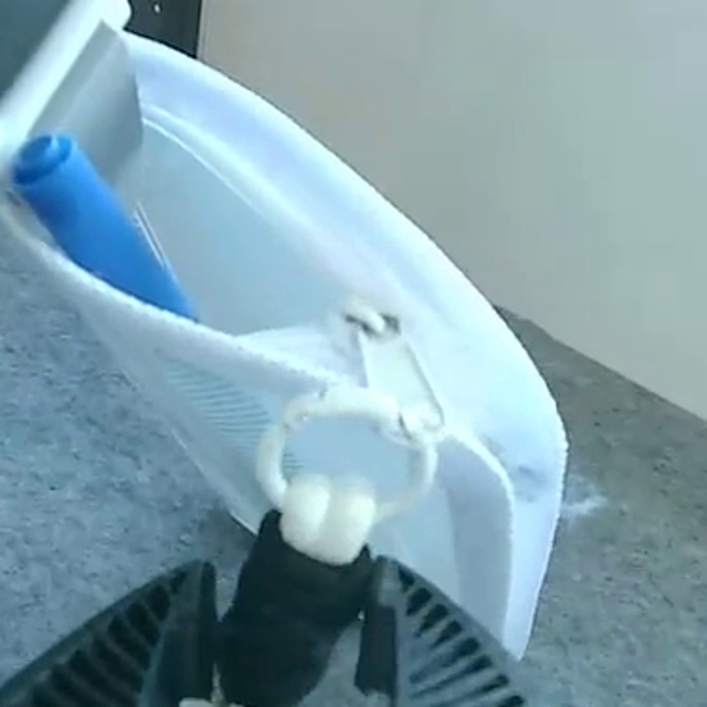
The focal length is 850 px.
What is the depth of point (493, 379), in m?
0.127
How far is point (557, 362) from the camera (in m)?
0.516
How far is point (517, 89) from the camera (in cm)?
52.2
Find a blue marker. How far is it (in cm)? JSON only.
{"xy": [55, 176], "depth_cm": 12.6}
